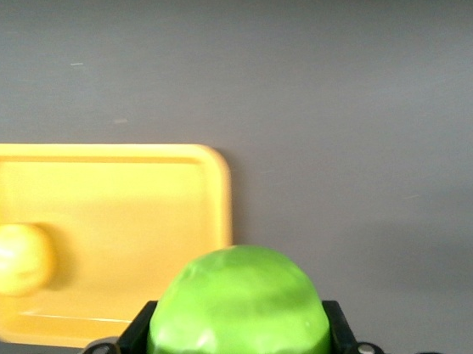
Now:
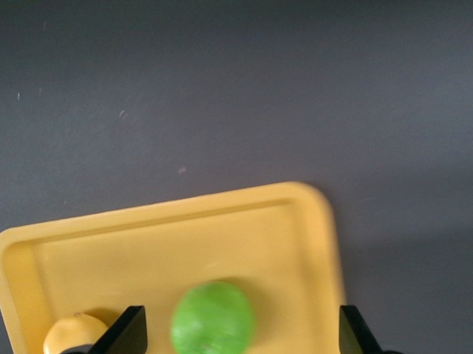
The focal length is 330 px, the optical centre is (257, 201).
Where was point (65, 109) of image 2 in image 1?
[31, 52]
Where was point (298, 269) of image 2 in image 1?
[203, 218]
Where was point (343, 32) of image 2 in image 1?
[265, 25]
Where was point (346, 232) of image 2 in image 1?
[245, 195]
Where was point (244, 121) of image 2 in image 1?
[174, 88]
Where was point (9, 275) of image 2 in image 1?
out of view
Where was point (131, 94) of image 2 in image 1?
[86, 49]
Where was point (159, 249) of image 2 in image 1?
[96, 182]
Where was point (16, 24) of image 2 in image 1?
out of view
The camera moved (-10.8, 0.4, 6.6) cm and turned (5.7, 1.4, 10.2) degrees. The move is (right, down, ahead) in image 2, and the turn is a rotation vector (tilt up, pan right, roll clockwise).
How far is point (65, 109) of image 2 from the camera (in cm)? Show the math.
In image 1: (31, 52)
Lens distortion: small
Without the rotation = (31, 52) rotated by (-5.7, -1.4, -10.2) degrees = (7, 129)
Parallax in x = 7 − 65 = -58 px
Pixels from centre = 7 − 257 = -250 px
Depth = (focal length × move right − pixels from centre × move ahead) / parallax = (330 × (-10.8) − (-250) × 6.6) / (-58) = (-3564 − (-1650)) / (-58) = -1914 / (-58) = 33.0 cm
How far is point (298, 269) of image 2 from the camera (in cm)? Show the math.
In image 1: (203, 218)
Lens distortion: small
Without the rotation = (203, 218) rotated by (-5.7, -1.4, -10.2) degrees = (201, 261)
Parallax in x = 201 − 298 = -97 px
Pixels from centre = 201 − 257 = -56 px
Depth = (focal length × move right − pixels from centre × move ahead) / parallax = (330 × (-10.8) − (-56) × 6.6) / (-97) = (-3564 − (-369.6)) / (-97) = -3194.4 / (-97) = 32.9 cm
